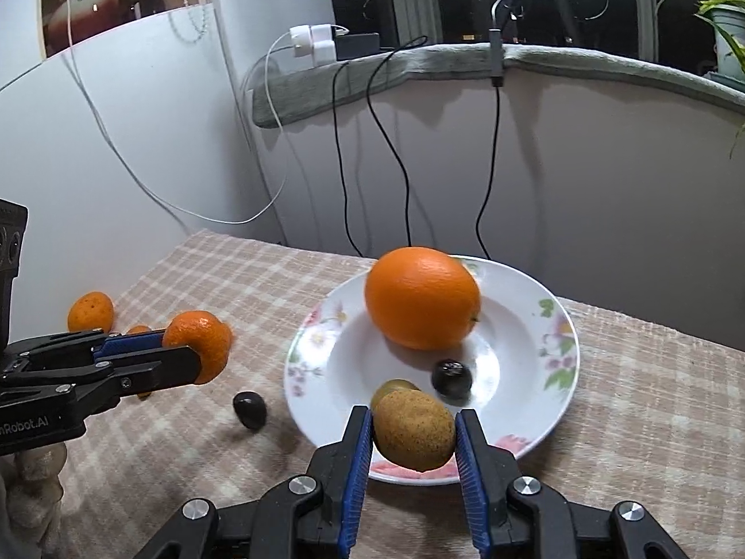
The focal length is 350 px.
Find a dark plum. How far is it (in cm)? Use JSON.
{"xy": [452, 378], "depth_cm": 19.9}
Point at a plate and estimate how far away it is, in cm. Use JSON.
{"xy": [528, 311], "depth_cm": 22.7}
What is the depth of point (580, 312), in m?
0.25
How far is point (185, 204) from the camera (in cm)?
46.5
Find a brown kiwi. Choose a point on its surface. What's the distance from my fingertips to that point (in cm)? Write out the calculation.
Where the fingertips would meet: pixel (413, 426), depth ≈ 12.9 cm
Brown kiwi: pixel (415, 438), depth ≈ 10.6 cm
Ahead = object depth − fingertip depth = 10.6 − 12.9 = -2.3 cm
Right of the fingertips ≈ 0.0 cm
Down from the fingertips ≈ -0.3 cm
Straight-line distance = √(ahead² + right² + down²) = √((-2.3)² + 0.0² + (-0.3)²) = 2.3 cm
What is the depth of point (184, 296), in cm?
35.0
